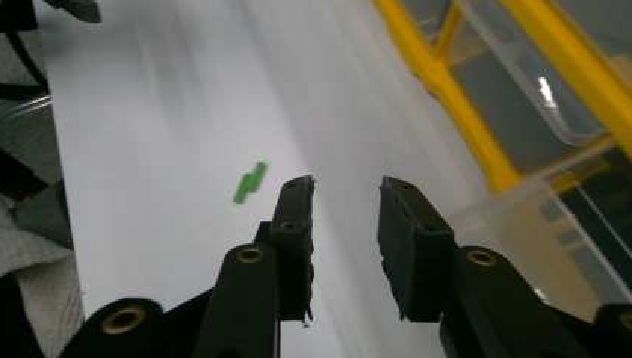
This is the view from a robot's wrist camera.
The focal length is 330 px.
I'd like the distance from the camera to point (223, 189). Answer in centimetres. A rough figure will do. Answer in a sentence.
In camera coordinates, point (223, 189) has a depth of 26 cm.

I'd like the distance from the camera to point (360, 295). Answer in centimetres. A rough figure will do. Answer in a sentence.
In camera coordinates, point (360, 295) has a depth of 23 cm.

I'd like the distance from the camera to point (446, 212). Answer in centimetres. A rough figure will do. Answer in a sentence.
In camera coordinates, point (446, 212) has a depth of 24 cm.

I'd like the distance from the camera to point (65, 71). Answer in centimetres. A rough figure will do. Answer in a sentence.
In camera coordinates, point (65, 71) has a depth of 32 cm.

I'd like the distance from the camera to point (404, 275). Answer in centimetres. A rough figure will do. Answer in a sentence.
In camera coordinates, point (404, 275) has a depth of 8 cm.

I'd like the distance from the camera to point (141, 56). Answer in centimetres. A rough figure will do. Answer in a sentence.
In camera coordinates, point (141, 56) has a depth of 32 cm.

